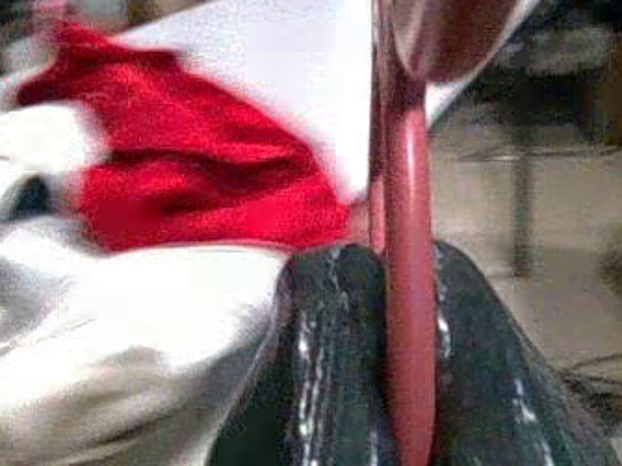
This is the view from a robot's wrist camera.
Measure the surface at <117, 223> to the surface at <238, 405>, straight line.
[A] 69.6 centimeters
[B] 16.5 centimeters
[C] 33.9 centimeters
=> [C]
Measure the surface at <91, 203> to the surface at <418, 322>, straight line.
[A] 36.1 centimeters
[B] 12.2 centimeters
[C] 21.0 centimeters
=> [A]
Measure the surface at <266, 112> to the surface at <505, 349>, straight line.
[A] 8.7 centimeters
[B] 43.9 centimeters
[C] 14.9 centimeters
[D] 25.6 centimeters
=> [B]
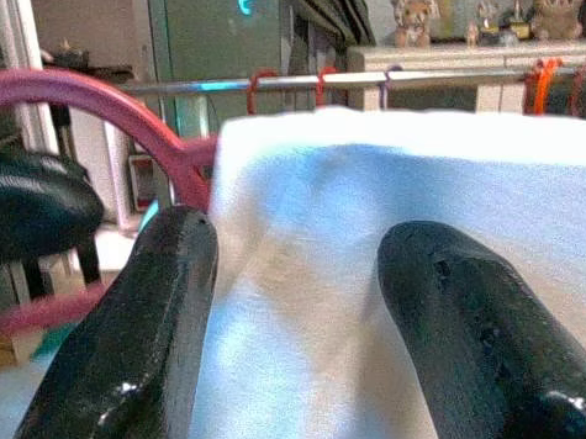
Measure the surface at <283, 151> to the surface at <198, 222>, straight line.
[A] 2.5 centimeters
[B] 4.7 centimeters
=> [A]
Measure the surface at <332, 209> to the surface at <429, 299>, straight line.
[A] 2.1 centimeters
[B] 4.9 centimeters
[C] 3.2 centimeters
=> [C]
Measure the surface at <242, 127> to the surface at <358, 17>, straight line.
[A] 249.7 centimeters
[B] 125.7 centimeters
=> [B]
